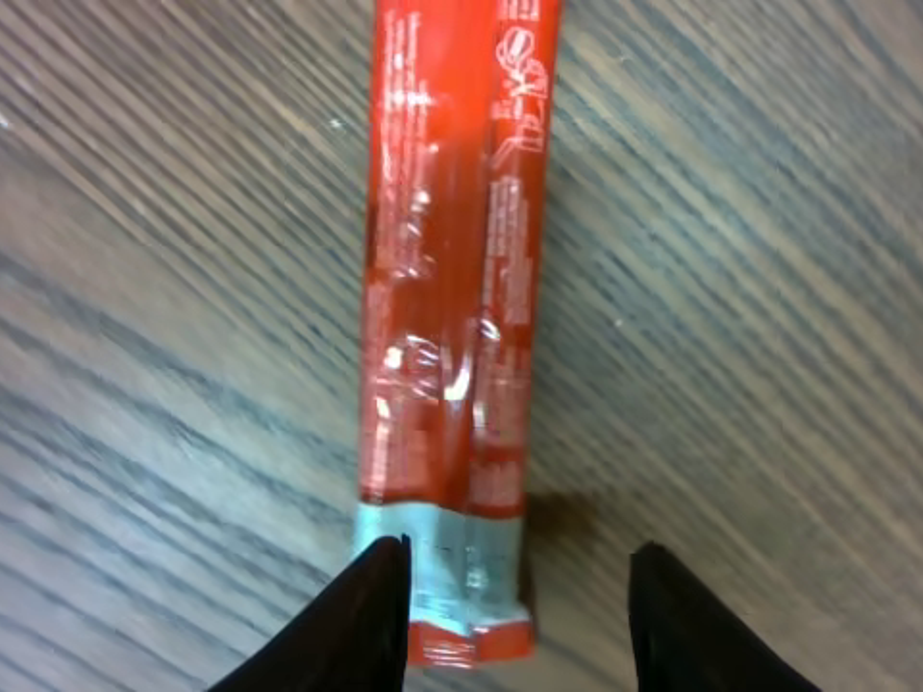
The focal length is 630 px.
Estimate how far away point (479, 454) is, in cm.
10.8
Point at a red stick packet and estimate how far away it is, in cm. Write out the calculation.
Position in the image: (454, 291)
Edges: (363, 328), (532, 335)
Size in the image = sqrt((532 - 363)^2 + (335 - 328)^2) = 169 px
Actual size: about 2.9 cm
Depth = focal length * actual size / size in the image = 630 * 2.9 / 169 = 10.8 cm
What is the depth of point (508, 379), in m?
0.107
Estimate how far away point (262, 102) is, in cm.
10.5
